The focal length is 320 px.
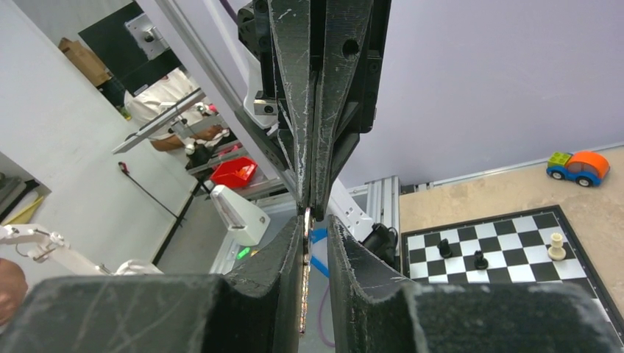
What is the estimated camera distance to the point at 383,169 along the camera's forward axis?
3.021 feet

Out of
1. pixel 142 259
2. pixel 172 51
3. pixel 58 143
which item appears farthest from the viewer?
pixel 142 259

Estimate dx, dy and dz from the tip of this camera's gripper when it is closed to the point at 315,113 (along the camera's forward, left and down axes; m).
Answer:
(0.003, -0.001, -0.058)

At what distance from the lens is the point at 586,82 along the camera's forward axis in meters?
0.659

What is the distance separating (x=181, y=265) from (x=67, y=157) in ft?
3.679

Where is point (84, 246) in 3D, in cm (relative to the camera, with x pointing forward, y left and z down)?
(219.8, 162.1, 45.8)

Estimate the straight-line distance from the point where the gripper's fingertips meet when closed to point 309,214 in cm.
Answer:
1.2

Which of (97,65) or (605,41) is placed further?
(97,65)

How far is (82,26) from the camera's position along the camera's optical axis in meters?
2.756

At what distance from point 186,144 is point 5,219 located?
4.090 ft

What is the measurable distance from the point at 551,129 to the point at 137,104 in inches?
67.08

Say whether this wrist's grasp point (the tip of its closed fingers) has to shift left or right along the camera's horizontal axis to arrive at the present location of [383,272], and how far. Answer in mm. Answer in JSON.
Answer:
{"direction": "right", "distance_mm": 18}

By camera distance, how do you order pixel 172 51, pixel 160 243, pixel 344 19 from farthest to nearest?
pixel 160 243 > pixel 172 51 > pixel 344 19

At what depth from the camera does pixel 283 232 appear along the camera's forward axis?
0.379 feet

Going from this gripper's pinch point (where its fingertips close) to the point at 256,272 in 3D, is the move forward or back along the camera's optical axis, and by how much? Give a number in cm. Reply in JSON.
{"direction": "back", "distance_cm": 6.9}

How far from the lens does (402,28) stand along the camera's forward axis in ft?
2.176

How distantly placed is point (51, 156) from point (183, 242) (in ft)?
3.651

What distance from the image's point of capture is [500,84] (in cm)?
69.7

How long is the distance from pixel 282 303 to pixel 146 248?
2954mm

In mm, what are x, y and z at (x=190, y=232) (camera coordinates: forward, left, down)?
(2766, 1109, 450)

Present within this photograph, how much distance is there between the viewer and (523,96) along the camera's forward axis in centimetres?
70.3

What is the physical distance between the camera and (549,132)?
2.441 ft

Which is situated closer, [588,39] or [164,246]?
[588,39]

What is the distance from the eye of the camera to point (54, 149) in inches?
85.83

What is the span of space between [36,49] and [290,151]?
3003mm

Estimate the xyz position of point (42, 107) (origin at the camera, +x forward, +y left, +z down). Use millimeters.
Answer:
(2181, 1904, -511)

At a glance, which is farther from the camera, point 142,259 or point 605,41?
point 142,259
